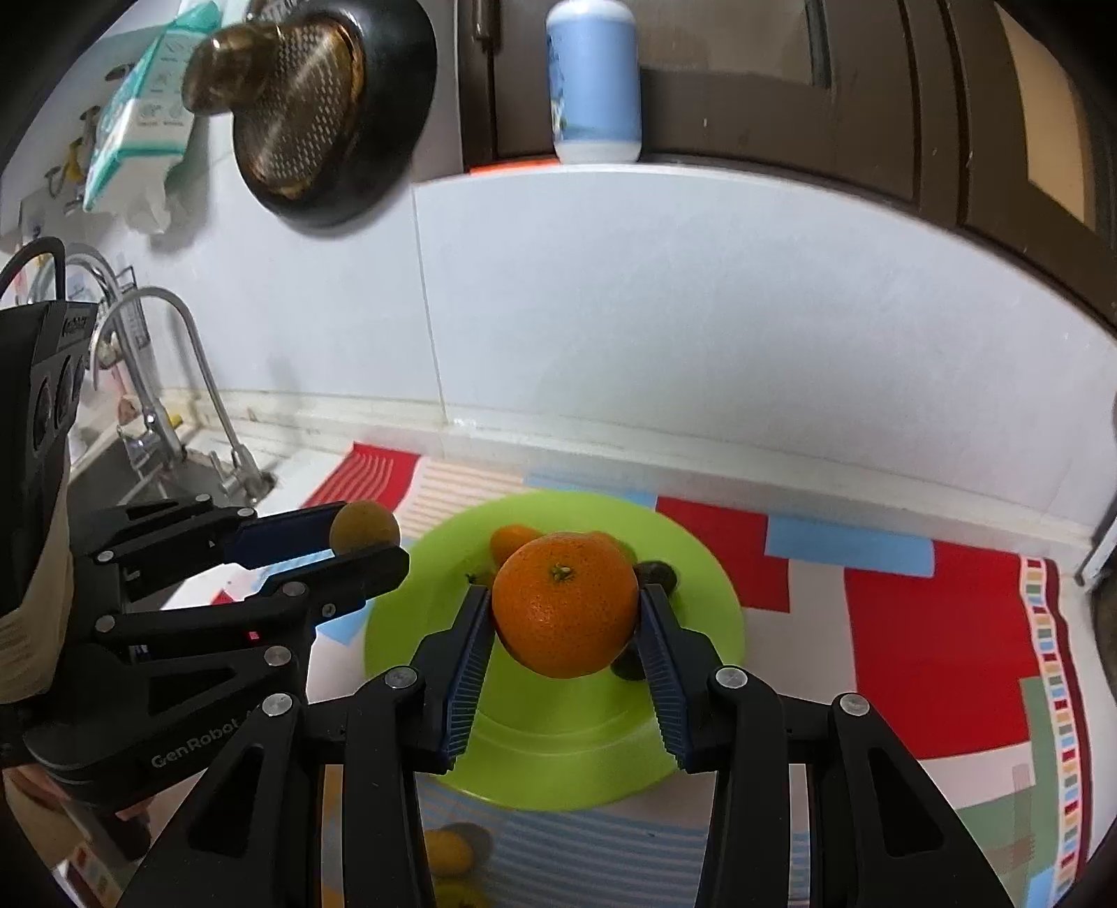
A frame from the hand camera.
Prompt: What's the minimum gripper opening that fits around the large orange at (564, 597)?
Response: The large orange at (564, 597): about 3.7 centimeters.

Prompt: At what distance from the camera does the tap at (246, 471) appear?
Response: 35.9 centimeters from the camera.

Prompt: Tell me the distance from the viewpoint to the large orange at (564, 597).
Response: Somewhere near 10.1 centimeters.

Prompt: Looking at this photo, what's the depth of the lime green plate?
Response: 18.4 centimeters.

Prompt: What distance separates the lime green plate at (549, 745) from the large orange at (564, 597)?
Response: It's about 13.1 centimeters.

